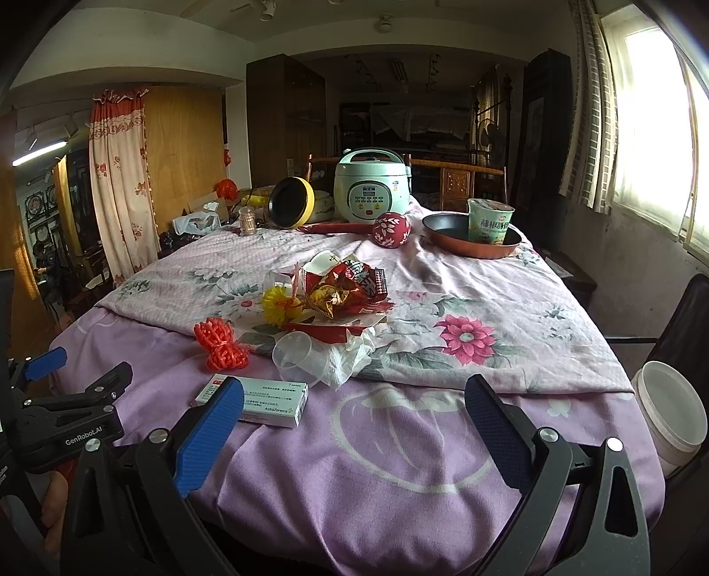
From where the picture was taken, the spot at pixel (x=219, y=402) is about 0.088 metres away.
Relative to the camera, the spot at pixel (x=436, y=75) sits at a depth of 2.995 metres.
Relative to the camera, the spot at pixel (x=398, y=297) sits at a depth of 0.397 metres.
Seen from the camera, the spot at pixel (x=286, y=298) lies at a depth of 0.324 metres.
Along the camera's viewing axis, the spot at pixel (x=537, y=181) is 1.409 metres out.
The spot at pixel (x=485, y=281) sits 0.447 metres from the camera.
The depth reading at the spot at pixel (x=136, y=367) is 0.258 metres.
